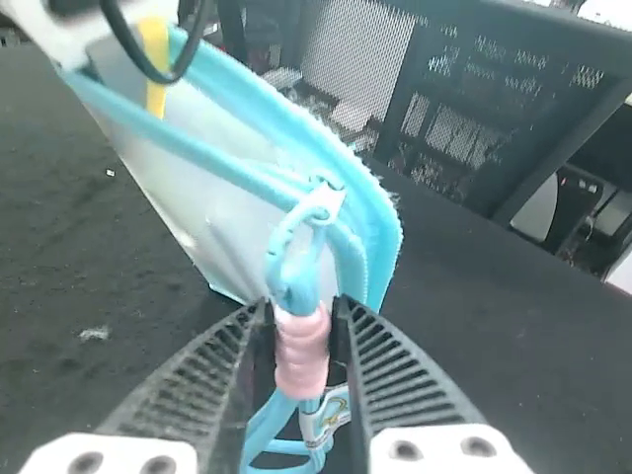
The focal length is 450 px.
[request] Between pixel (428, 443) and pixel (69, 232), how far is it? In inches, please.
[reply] ~12.6 inches.
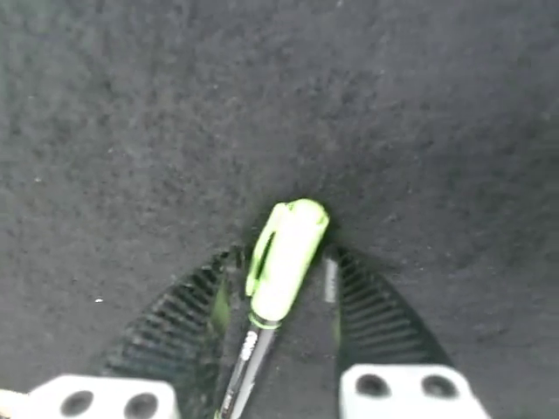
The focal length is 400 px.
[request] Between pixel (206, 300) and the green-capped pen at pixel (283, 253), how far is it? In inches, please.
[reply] ~1.1 inches.
